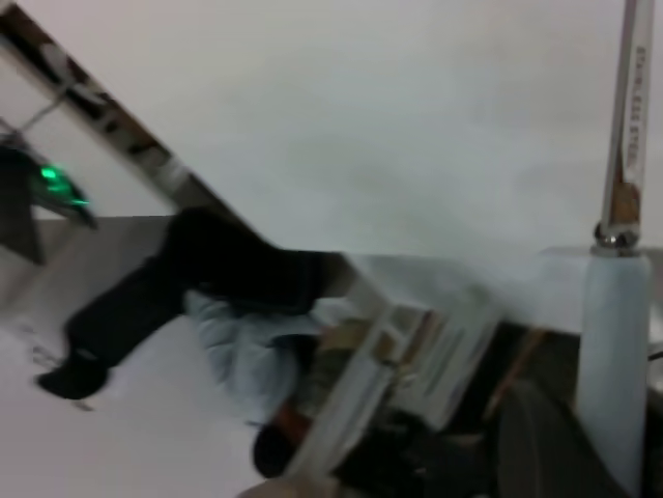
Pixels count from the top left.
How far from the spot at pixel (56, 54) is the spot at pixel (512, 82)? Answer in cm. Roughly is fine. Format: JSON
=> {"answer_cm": 92}
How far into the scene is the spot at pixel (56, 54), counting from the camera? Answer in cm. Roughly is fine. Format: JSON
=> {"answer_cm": 107}
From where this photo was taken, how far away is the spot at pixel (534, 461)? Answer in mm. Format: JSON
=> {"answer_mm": 94}
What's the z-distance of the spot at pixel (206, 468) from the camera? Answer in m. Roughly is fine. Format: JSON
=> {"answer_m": 2.76}
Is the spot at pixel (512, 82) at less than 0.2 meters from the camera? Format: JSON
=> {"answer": false}
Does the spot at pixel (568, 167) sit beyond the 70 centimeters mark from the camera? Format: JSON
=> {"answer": false}
